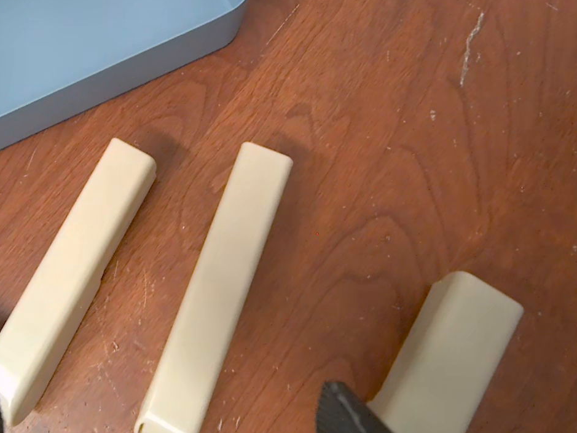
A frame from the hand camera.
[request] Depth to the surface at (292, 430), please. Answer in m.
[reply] 0.222 metres
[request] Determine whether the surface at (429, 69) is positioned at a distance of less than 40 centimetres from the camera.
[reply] Yes
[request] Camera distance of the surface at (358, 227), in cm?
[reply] 25.1 centimetres
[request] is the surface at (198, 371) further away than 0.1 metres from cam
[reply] Yes
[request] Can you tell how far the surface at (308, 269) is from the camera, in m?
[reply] 0.242 metres
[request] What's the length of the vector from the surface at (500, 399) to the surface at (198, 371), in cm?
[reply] 14.7 centimetres
